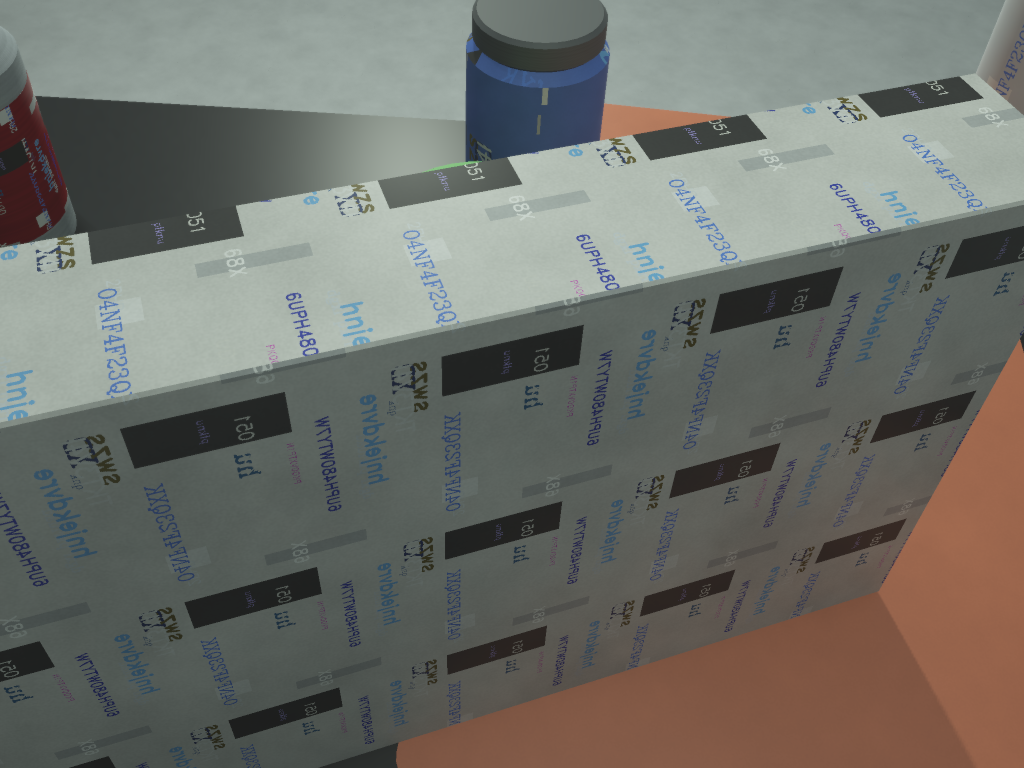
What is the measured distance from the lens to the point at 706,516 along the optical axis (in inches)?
12.57

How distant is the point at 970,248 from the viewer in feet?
0.87

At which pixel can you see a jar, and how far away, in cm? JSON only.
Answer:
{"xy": [534, 76], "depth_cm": 48.6}

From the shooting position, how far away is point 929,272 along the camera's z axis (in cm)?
26.7

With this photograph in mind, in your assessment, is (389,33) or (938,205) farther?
(389,33)

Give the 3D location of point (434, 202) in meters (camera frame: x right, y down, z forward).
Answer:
(-0.018, -0.043, 0.250)

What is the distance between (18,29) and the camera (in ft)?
5.87

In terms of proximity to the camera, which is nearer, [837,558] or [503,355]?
[503,355]

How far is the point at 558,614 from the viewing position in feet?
1.09

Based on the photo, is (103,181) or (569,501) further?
(103,181)

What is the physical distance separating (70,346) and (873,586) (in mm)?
307

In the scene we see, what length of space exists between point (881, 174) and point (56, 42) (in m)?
1.80

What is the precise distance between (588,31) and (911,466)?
0.25m

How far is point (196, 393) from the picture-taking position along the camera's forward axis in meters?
0.21

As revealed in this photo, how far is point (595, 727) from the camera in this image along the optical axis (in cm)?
36.8

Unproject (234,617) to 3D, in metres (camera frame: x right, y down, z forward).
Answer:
(-0.072, 0.060, 0.274)

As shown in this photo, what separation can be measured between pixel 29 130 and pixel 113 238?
28.6 centimetres

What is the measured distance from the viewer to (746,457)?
0.30 meters
